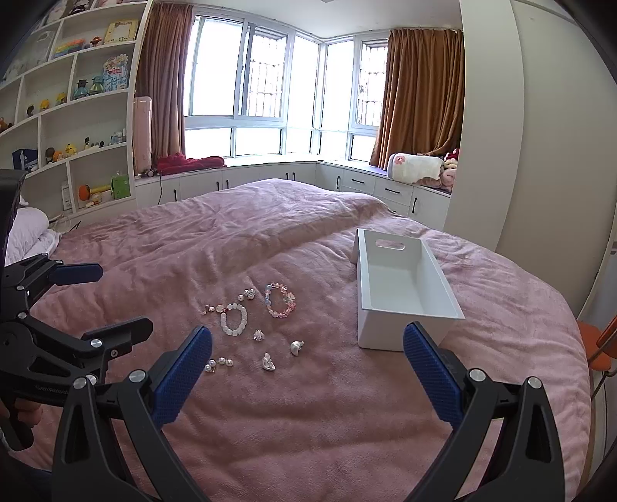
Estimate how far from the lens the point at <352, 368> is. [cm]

34.7 cm.

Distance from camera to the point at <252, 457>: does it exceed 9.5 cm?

Yes

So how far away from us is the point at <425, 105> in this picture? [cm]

174.5 cm.

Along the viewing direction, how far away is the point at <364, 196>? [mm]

It's about 1015 mm away.

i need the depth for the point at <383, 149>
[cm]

I'd estimate 217.3 cm.

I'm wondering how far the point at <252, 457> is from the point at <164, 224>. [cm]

84.5 cm

